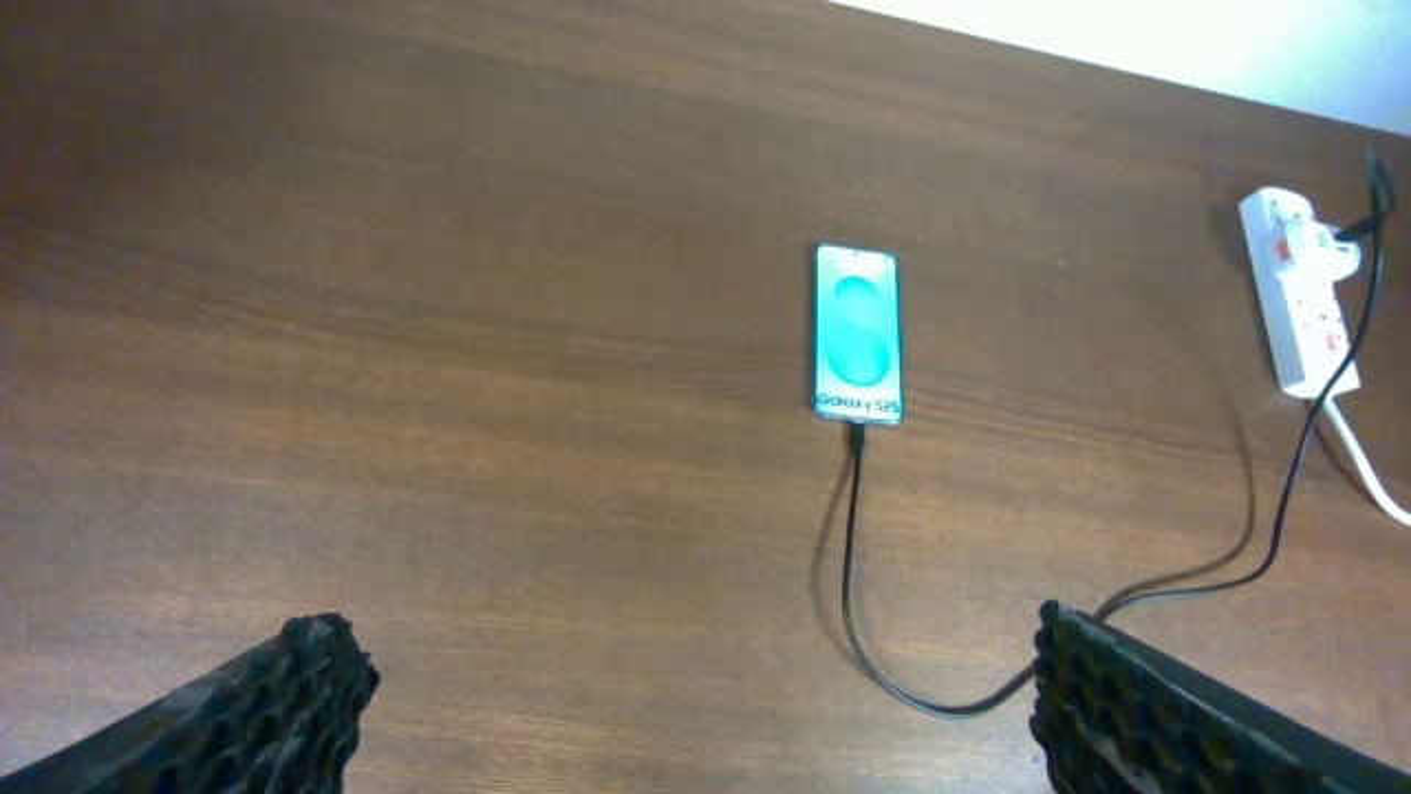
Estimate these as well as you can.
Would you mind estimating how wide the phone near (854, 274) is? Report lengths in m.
I'd estimate 0.069 m.
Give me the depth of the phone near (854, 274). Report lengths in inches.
Approximately 22.6 in.
